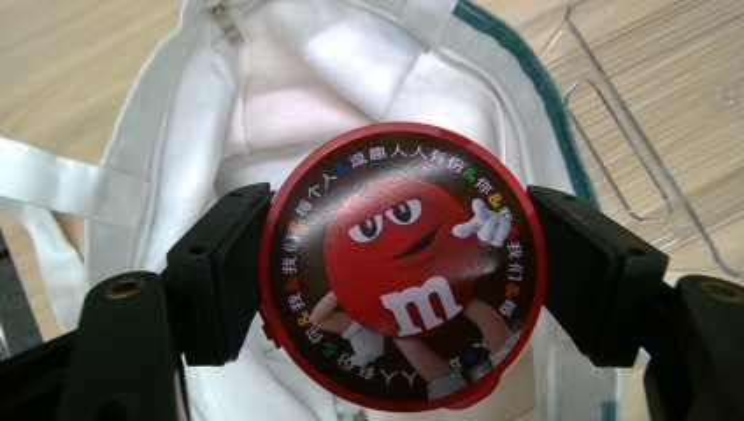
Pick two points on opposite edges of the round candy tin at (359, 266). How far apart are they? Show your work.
Real span ≈ 5.7 cm
Edge pixels: (260, 266), (544, 266)
Span in pixels = 544 − 260 = 284 px
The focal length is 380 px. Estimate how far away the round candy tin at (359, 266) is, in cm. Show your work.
Distance = focal length × real span ÷ span in pixels = 380 × 5.7 ÷ 284 = 7.6 cm
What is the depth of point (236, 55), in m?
0.240
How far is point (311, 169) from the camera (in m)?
0.079
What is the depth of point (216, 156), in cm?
21.9
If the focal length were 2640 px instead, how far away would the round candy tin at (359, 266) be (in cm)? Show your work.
Distance = focal length × real span ÷ span in pixels = 2640 × 5.7 ÷ 284 = 53.0 cm
